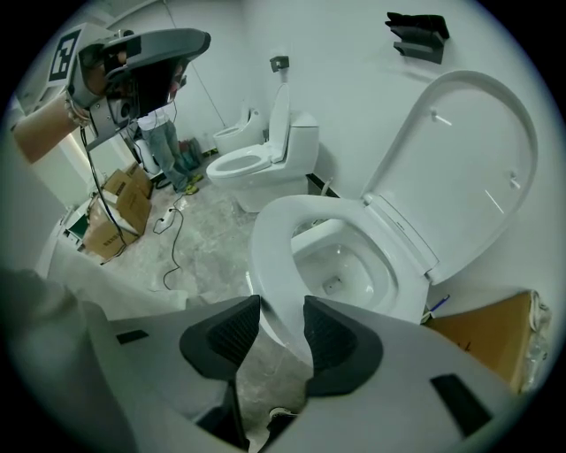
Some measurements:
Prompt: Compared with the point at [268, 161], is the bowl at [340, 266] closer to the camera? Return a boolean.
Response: True

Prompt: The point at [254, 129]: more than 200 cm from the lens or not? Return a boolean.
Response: False

